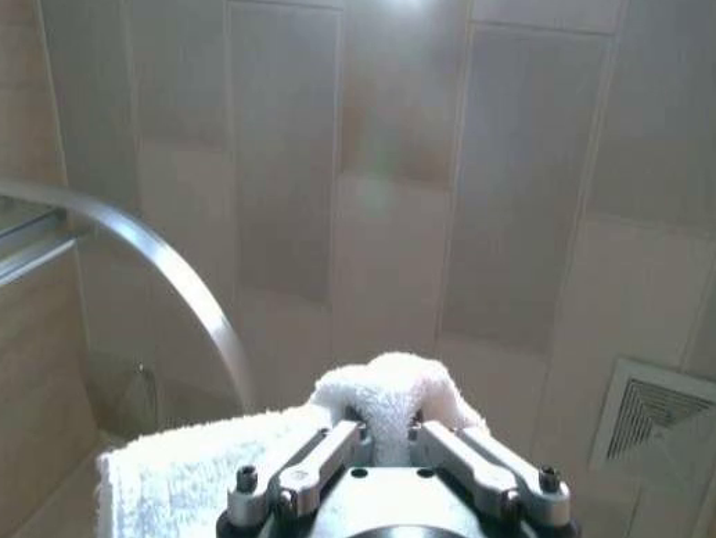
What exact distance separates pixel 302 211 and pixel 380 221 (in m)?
0.221

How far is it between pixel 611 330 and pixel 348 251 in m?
0.691

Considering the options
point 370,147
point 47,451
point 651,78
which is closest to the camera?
point 651,78

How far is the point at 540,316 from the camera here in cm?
116.1

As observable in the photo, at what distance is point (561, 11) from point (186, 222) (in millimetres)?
1088

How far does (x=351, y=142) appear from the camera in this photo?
3.857 feet

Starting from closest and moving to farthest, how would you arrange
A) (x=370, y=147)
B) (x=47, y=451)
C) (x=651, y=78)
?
(x=651, y=78)
(x=370, y=147)
(x=47, y=451)

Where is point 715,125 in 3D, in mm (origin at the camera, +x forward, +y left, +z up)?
(951, -757, 228)

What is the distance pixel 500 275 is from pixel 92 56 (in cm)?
124.3

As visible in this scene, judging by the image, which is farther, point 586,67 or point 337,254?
point 337,254

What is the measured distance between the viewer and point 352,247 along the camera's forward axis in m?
1.248

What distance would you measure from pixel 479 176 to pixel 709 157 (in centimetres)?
48.3

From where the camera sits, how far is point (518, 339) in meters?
1.193

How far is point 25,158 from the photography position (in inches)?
51.57

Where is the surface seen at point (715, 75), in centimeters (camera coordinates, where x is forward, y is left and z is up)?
(92.9, -74.0, 30.0)

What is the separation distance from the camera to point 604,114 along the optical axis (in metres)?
1.004

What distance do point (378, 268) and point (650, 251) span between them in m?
0.658

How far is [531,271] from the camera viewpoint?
1.138 m

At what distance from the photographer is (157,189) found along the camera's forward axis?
1.367m

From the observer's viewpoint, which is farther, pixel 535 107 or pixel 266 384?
pixel 266 384

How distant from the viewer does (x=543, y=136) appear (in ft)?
3.442

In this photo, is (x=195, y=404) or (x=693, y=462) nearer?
(x=693, y=462)

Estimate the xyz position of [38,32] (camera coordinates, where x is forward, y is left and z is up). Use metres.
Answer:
(1.320, 0.945, 0.522)
